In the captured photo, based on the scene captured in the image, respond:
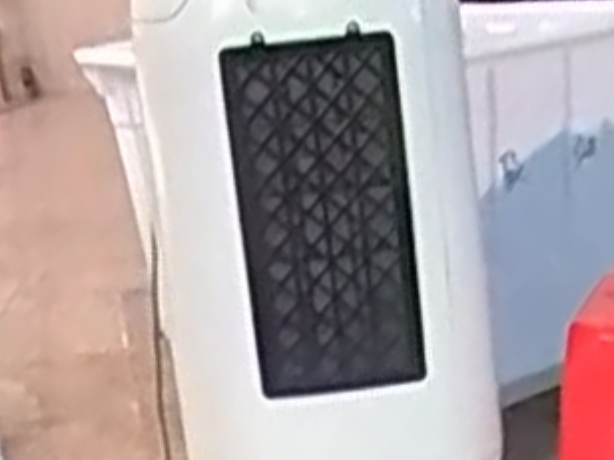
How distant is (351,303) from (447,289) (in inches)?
3.98

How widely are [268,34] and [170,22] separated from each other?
0.099 m

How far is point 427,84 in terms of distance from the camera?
1.470m

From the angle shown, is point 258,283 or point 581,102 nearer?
point 258,283

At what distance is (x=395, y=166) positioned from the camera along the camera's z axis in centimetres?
148.8

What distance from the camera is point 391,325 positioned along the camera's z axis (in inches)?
59.76

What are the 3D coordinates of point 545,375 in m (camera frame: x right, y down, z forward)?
(0.353, 0.215, 2.112)

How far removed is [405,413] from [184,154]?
1.181 feet

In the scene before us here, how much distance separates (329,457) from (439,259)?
24.3 cm

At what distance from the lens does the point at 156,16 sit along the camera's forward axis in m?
1.494

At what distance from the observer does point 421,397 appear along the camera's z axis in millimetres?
1536

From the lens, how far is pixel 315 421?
152.7cm

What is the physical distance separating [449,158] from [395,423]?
0.957 ft

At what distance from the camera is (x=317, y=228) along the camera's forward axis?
1.488 m

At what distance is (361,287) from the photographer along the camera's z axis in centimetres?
150.0

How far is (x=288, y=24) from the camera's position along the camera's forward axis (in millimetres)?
1527

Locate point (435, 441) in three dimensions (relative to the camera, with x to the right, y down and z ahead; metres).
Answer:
(0.139, 0.229, 1.543)

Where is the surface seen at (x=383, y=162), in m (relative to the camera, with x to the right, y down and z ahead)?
(0.079, -0.069, 1.486)

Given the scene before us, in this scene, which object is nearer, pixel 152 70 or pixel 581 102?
pixel 152 70

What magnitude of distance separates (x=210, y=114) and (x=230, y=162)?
53 millimetres

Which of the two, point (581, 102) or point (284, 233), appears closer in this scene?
point (284, 233)
